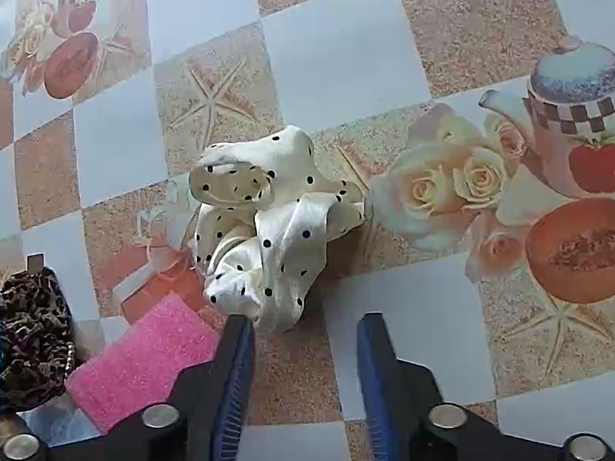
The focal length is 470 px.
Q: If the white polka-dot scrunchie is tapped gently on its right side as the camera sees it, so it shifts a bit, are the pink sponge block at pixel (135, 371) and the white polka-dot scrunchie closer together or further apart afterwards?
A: closer together
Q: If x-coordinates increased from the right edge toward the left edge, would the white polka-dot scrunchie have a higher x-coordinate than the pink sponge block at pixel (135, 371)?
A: no
